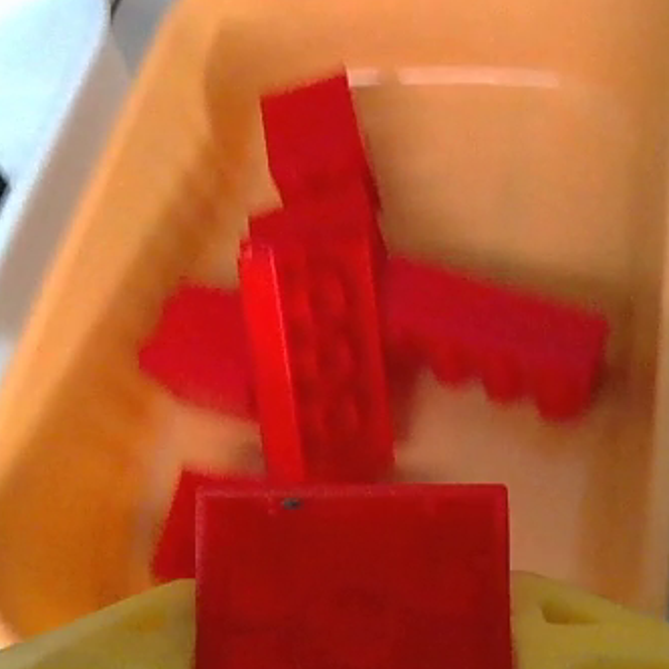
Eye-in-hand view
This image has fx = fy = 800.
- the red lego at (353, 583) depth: 2.7 inches
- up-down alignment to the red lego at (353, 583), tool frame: up 0.9 inches
